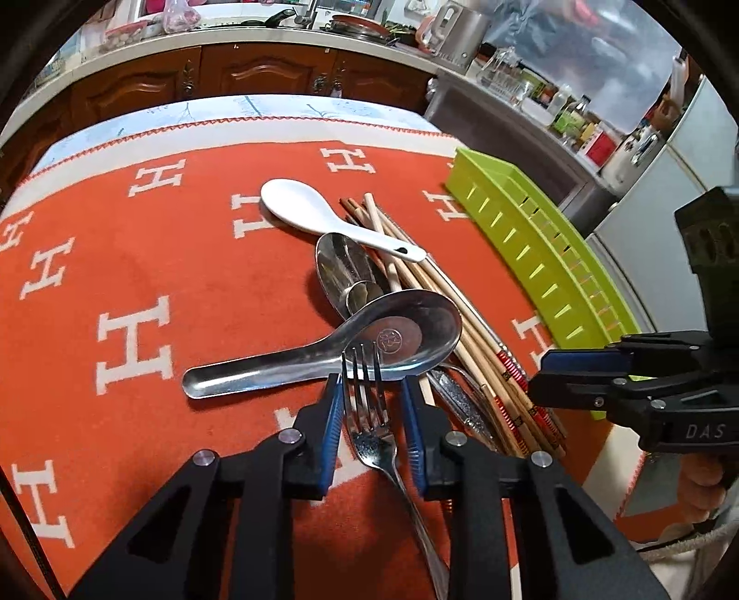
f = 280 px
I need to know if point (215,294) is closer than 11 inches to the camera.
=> Yep.
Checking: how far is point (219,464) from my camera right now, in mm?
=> 65
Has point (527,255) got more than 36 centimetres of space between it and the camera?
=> Nope.
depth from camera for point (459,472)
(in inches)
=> 2.6
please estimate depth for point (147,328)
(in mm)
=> 111
